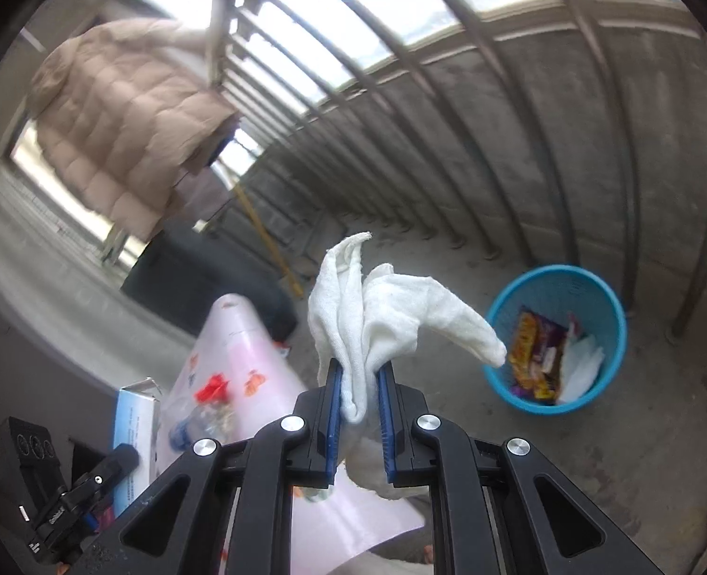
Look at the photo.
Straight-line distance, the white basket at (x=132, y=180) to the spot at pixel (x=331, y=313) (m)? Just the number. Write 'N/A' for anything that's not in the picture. N/A
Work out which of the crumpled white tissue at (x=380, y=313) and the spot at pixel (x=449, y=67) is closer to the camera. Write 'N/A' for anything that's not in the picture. crumpled white tissue at (x=380, y=313)
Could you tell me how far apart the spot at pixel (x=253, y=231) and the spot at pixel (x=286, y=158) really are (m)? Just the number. 0.567
